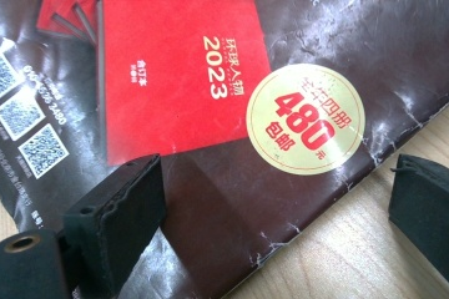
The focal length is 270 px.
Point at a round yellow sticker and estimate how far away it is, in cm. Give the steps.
Position in the image: (304, 109)
Endpoints: (246, 118), (364, 118)
Apparent size = 364 - 246 = 118 px
True size ≈ 3.9 cm
Distance = focal length × true size / apparent size = 270 × 3.9 / 118 = 8.9 cm
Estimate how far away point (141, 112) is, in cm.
9.7
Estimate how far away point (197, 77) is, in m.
0.098
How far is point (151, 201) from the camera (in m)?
0.078
